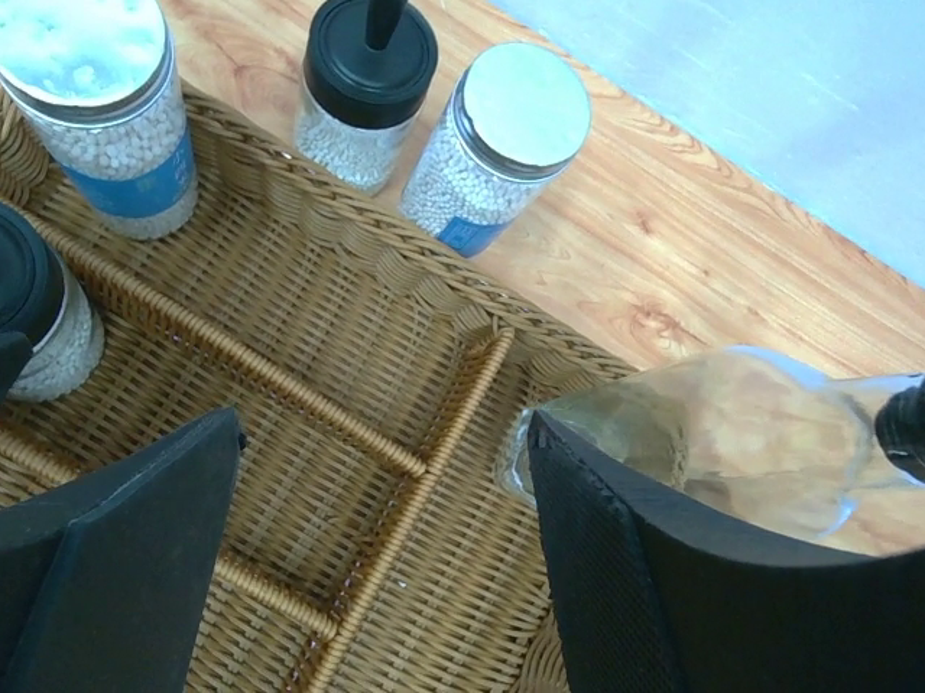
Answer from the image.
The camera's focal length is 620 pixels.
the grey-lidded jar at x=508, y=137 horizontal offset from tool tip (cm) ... right 4.8
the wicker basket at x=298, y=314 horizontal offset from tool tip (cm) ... left 5.4
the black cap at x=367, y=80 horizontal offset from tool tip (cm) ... left 1.1
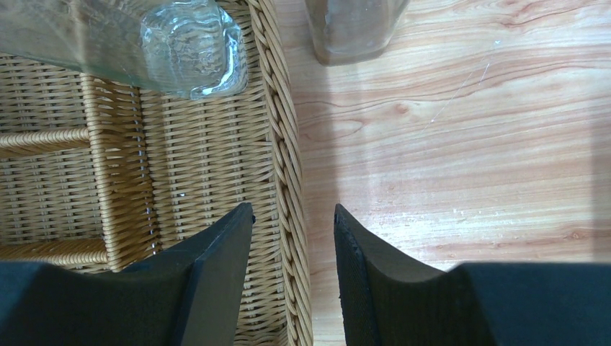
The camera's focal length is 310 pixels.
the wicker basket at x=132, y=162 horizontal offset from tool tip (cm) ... left 12.2
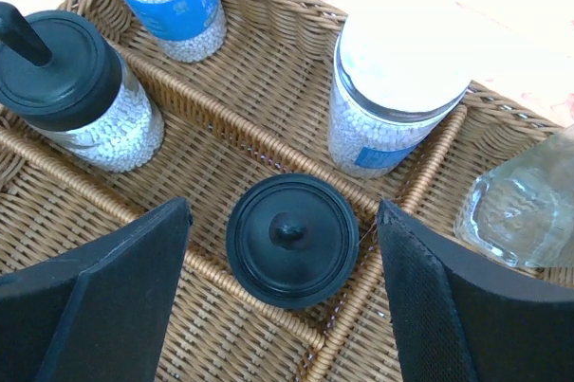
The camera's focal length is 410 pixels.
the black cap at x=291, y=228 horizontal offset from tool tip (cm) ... right 0.4
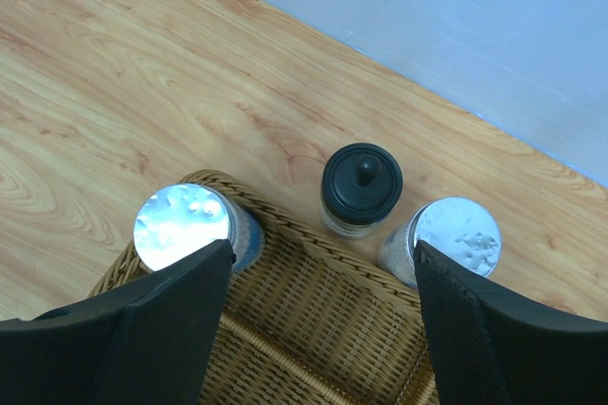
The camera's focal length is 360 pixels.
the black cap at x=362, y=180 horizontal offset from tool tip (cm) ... right 2.6
